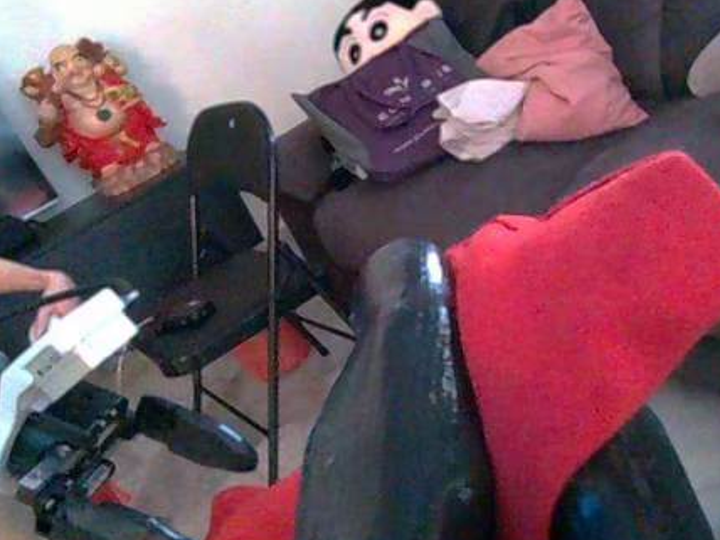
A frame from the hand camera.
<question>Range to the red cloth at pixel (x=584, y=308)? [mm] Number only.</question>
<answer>61</answer>
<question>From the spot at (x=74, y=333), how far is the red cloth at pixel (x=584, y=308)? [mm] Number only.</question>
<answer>307</answer>
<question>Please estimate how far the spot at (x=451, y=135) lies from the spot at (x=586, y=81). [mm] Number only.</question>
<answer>220</answer>
